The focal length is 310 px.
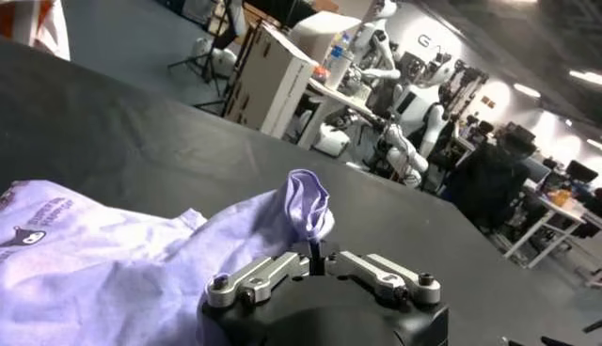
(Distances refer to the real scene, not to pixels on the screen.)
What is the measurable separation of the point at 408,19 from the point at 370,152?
3.805 meters

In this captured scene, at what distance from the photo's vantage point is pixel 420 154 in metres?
2.019

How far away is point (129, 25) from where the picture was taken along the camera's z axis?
3.490m

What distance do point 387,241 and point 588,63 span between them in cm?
686.6

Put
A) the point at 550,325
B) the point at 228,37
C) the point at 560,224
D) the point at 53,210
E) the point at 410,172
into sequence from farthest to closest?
1. the point at 228,37
2. the point at 560,224
3. the point at 410,172
4. the point at 550,325
5. the point at 53,210

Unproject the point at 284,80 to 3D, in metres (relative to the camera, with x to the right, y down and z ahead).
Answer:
(-0.071, -0.389, 1.288)

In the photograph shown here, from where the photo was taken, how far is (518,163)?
2414 mm

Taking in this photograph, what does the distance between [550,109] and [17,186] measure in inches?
293.67

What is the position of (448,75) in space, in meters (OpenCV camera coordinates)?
(0.949, -0.634, 1.988)

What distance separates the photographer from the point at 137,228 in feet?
0.840

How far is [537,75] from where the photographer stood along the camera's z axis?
18.366ft

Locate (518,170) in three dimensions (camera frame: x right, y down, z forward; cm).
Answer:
(170.6, -2.4, 240.4)

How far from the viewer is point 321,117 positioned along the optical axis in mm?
1640

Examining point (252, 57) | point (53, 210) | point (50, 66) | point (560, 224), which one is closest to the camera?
point (53, 210)

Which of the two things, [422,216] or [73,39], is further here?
[73,39]

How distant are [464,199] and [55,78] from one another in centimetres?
289.7

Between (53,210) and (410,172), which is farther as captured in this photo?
(410,172)

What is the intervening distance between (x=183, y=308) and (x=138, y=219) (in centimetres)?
11.1

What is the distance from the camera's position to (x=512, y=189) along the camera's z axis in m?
2.451

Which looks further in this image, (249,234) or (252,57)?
(252,57)

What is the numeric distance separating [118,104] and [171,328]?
14.66 inches

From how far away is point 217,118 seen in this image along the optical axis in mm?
575

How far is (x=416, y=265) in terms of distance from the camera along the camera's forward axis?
1.639ft
